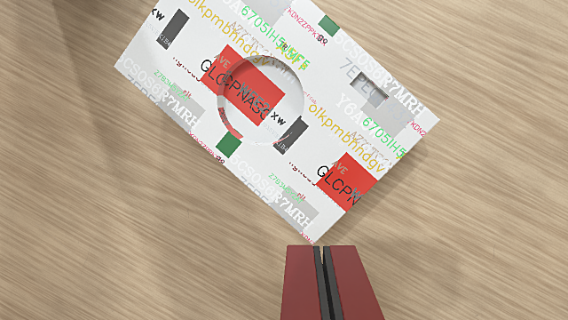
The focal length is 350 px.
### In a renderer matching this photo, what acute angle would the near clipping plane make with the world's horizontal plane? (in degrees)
14°

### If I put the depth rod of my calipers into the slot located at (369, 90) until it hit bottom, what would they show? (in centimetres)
0.5 cm

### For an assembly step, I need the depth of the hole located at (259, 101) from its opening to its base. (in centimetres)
0.8 cm

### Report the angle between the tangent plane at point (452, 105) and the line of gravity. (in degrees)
90°

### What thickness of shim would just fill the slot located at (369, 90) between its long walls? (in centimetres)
0.7 cm

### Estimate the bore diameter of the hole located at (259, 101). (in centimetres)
3.9 cm

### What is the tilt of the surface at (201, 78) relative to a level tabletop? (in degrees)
0°

